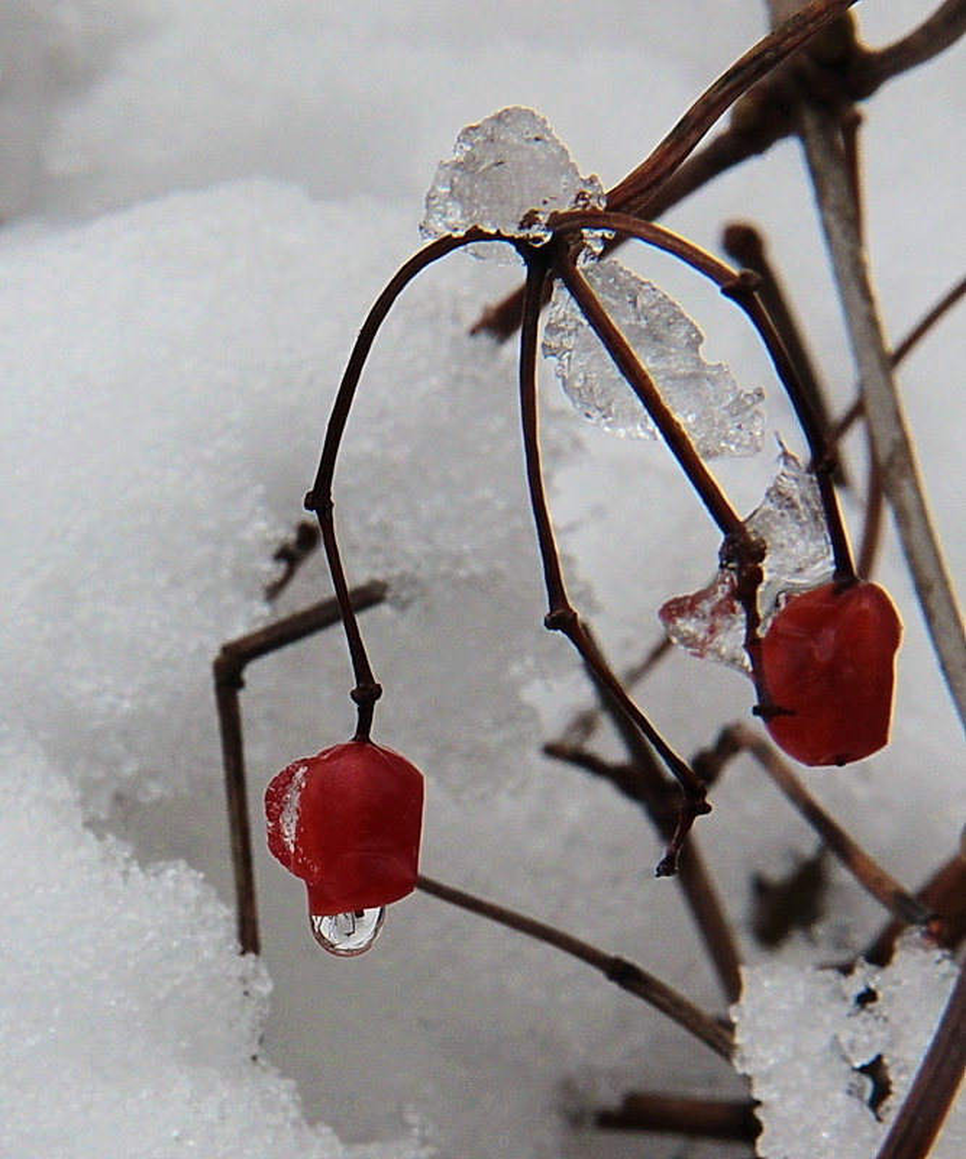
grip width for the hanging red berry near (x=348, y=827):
0.8 cm
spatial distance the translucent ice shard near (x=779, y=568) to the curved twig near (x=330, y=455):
2.5 cm
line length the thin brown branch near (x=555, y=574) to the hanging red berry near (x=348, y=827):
1.7 cm
